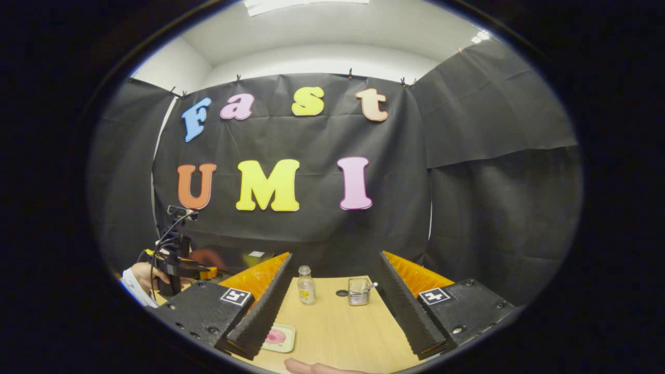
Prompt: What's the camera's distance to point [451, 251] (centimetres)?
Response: About 60.5 centimetres

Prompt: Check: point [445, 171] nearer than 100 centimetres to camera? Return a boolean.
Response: True

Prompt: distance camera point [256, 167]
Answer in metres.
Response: About 0.837 metres

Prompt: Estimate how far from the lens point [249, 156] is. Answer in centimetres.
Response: About 83.2 centimetres

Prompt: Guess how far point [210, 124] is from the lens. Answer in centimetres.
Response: About 79.4 centimetres

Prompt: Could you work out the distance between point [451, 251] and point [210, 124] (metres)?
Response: About 1.622 metres

